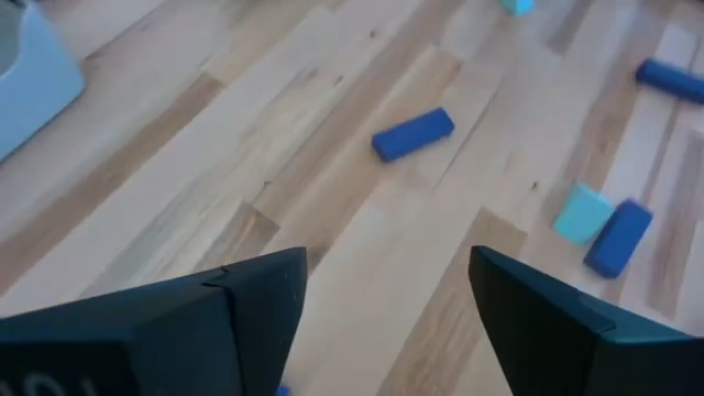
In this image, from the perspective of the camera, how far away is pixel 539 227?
314 mm

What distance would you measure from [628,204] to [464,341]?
0.643 feet

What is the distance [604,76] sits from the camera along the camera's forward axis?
1.296ft

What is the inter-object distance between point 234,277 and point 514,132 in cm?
34.5

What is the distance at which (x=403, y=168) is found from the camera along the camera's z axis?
0.325m

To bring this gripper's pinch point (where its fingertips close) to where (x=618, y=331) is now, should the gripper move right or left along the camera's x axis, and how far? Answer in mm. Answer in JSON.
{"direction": "right", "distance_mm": 33}

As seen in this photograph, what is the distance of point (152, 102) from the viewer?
1.085 ft

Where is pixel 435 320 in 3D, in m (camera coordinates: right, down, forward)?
(0.061, 0.092, 0.275)

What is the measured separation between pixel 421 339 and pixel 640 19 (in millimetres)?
481

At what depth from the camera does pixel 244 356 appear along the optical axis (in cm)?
6.3

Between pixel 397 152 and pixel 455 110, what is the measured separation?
89 mm

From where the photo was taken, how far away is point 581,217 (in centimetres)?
31.8

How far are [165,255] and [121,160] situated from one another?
99 mm

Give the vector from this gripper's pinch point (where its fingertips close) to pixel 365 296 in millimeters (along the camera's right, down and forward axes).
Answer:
(-2, 55, 168)

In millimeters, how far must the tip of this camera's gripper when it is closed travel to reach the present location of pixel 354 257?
182

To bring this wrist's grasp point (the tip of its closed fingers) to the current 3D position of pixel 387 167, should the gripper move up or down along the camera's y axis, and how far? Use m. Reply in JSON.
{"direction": "up", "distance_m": 0.050}

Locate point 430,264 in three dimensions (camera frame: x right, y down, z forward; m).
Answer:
(0.062, 0.051, 0.292)

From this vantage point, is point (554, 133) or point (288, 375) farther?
point (554, 133)

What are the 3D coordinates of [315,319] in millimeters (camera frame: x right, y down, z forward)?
(-30, 89, 268)

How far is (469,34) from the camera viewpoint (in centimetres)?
40.2

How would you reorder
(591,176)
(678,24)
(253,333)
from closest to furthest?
(253,333) → (591,176) → (678,24)

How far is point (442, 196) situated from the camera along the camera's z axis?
0.318 m

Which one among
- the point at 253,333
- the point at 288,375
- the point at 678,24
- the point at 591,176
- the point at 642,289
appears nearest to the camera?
the point at 253,333

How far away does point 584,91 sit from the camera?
383 mm

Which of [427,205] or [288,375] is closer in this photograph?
[288,375]

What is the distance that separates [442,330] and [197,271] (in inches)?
7.66

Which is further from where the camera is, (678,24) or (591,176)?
(678,24)
